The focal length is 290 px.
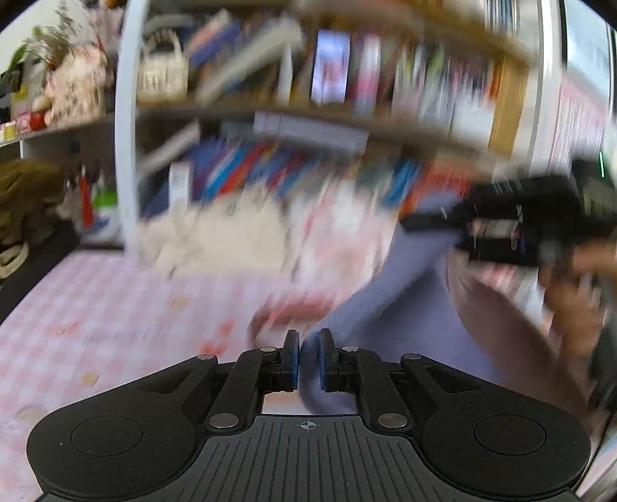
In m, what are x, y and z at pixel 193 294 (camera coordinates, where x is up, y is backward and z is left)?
(-0.048, -0.461, 0.197)

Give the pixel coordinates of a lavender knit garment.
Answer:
(405, 309)

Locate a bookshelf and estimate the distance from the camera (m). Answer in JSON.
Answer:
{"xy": [310, 113], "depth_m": 0.485}

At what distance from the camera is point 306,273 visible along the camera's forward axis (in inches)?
21.45

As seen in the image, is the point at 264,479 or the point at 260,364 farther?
the point at 260,364

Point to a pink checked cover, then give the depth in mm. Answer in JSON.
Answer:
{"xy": [96, 309], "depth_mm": 379}

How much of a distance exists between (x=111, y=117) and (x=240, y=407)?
2.223 feet

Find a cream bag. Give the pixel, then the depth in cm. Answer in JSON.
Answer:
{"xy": [216, 236], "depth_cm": 53.2}

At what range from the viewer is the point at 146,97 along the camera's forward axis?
41.8 cm

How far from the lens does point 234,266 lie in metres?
0.53

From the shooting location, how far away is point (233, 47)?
1.436 ft

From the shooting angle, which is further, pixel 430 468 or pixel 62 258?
pixel 62 258

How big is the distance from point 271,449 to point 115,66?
700 millimetres

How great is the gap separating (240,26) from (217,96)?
0.17 meters

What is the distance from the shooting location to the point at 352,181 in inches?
24.34

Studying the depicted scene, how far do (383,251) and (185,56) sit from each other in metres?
0.56

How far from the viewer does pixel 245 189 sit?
0.58 meters

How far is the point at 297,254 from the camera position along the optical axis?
542 mm

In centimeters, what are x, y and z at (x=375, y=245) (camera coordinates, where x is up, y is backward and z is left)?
(3.9, -53.4, -12.3)

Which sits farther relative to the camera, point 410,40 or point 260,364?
point 410,40

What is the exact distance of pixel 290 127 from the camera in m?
0.46
